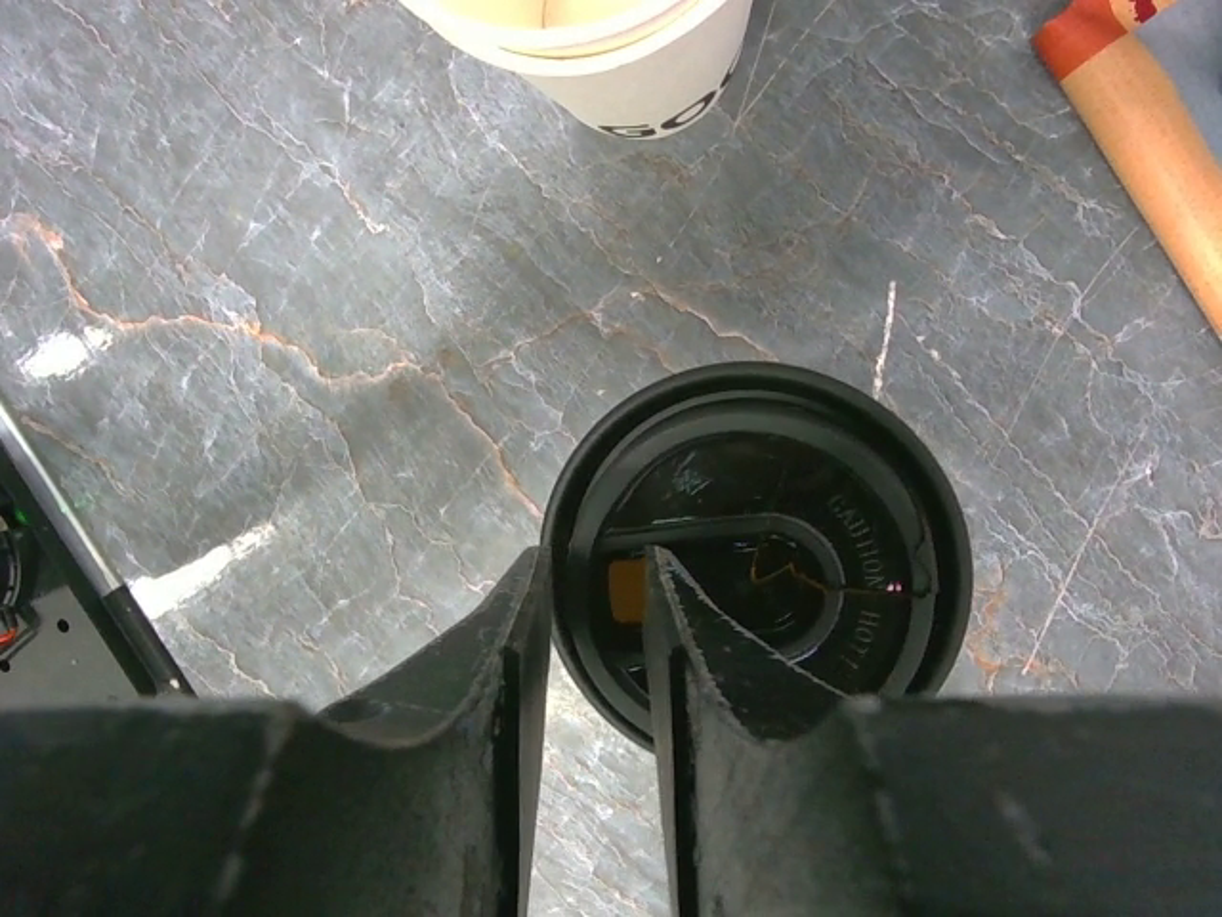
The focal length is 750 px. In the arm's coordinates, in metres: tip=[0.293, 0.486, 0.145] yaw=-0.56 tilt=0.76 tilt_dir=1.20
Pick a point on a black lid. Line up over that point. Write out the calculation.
Black lid: pixel (812, 574)
Spot straight below the gripper: (600, 560)
Gap right in the image: about 0.042 m
Gap up in the image: about -0.001 m
Image right, in the arm's axes = (cos(yaw), sin(yaw)) = (cos(-0.56), sin(-0.56)) = (0.847, -0.531)
Image up, in the arm's axes = (-sin(yaw), cos(yaw)) = (0.531, 0.847)
Move = gap right * image right + gap up * image up = 0.042 * (0.847, -0.531) + (-0.001) * (0.531, 0.847) = (0.035, -0.023) m
Target = tip + move = (0.293, 0.486) + (0.035, -0.023) = (0.328, 0.463) m
Distance to move = sqrt(0.035^2 + (-0.023)^2) = 0.042 m
Lined up before the move (within 0.02 m)? 0.042 >= 0.02, so no
